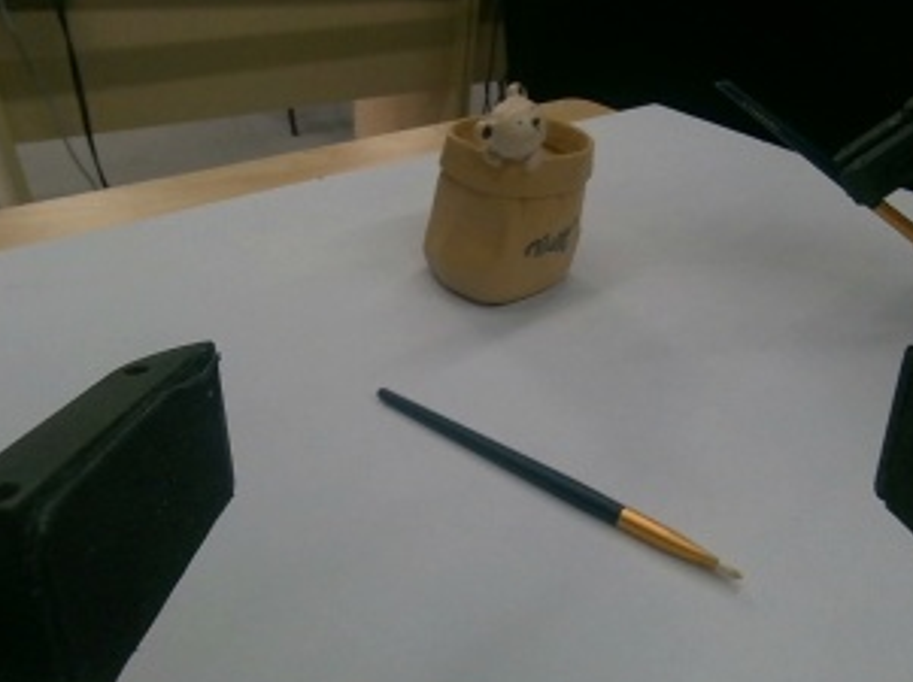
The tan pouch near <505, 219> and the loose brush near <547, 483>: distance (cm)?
13.4

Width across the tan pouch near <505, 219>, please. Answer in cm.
7.4

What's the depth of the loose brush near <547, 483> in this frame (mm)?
243

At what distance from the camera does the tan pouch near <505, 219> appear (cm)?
31.4

